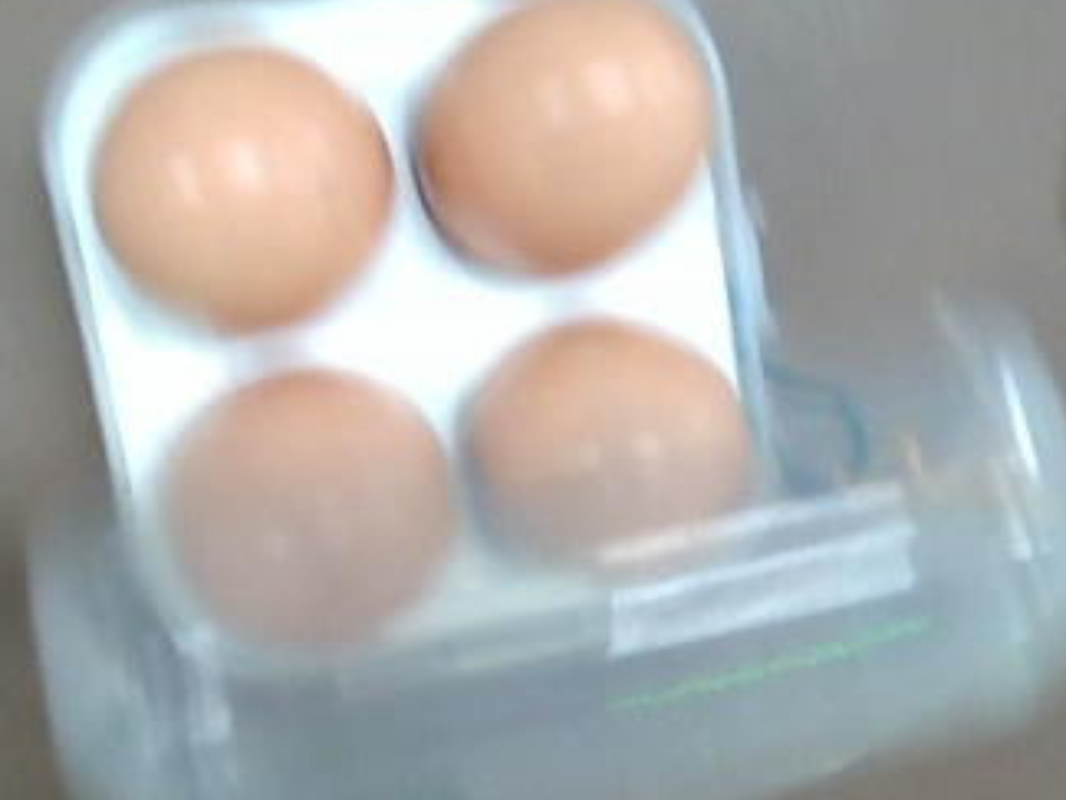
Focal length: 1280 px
Operator: Wider than 2 centimeters? I mean the orange-brown egg located at (307, 488). True or false?
Robot: True
Operator: Estimate depth: the orange-brown egg located at (307, 488). Reply in plain English.
Robot: The range from the camera to the orange-brown egg located at (307, 488) is 18.1 centimeters.
